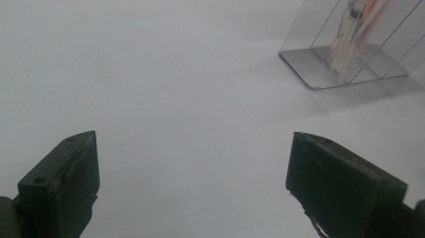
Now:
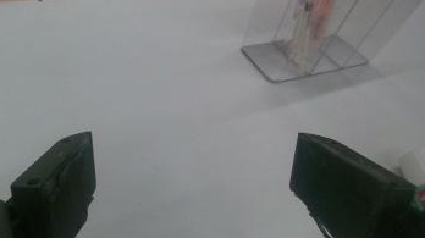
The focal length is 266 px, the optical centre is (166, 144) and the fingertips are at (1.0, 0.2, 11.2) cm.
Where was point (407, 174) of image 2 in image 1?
out of view
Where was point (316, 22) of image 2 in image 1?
[363, 31]
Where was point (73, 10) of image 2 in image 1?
[111, 4]
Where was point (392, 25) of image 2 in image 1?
out of view
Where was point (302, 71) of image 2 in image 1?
[342, 80]
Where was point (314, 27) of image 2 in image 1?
[360, 36]
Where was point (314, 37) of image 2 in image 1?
[358, 46]
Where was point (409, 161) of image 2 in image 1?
out of view
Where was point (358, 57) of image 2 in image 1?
[398, 69]
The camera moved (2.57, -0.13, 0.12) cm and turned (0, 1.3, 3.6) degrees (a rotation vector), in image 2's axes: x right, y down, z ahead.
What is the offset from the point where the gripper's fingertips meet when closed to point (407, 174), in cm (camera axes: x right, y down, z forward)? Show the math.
Same point in image 1: out of view, so can't triangulate
Depth by eye ≈ 17.9 cm
Right of the camera ≈ 16.4 cm
Down from the camera ≈ 2.1 cm
Offset = (right, down, depth) − fingertips = (16.4, 2.1, 17.9) − (1.0, 0.2, 11.2) = (15.4, 1.9, 6.7) cm
Between the fingers? no
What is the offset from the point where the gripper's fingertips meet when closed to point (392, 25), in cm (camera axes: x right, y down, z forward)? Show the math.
Same point in image 1: out of view, so can't triangulate
Depth by eye ≈ 23.1 cm
Right of the camera ≈ 19.9 cm
Down from the camera ≈ -10.5 cm
Offset = (right, down, depth) − fingertips = (19.9, -10.5, 23.1) − (1.0, 0.2, 11.2) = (18.9, -10.7, 11.9) cm
Between the fingers? no
